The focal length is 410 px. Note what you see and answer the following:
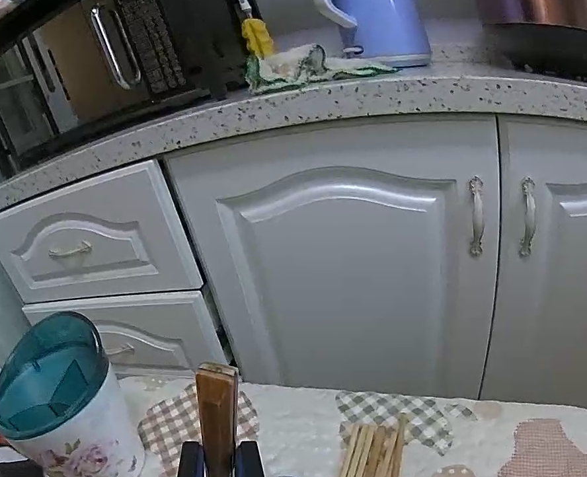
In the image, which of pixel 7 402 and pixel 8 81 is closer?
pixel 7 402

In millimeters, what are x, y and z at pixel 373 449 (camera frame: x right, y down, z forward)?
(72, 167, 300)

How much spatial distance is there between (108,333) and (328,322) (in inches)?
16.46

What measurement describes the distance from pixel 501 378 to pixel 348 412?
1.303ft

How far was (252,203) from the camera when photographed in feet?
1.850

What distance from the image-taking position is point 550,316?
0.521 metres

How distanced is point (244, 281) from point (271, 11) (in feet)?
2.077

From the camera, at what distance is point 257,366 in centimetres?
70.7

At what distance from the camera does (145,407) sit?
1.279 feet

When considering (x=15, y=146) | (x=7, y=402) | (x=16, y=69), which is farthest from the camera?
(x=15, y=146)

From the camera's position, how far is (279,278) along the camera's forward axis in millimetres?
609

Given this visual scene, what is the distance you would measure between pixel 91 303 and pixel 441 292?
1.966ft

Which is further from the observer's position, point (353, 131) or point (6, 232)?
point (6, 232)

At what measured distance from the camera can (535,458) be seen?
26.0cm

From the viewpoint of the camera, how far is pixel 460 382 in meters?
0.617

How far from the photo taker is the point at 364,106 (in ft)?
1.477

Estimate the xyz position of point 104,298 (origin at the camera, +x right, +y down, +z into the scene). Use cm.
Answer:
(-34.0, 10.0, 67.7)

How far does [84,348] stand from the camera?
0.323 meters

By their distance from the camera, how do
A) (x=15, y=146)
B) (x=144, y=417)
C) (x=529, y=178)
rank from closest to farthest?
1. (x=144, y=417)
2. (x=529, y=178)
3. (x=15, y=146)

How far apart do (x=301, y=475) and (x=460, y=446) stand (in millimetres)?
139

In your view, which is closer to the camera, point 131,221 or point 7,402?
point 7,402

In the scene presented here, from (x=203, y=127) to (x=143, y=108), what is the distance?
0.612 ft

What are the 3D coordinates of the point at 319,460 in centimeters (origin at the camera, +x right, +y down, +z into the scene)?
(2.7, 18.0, 30.1)
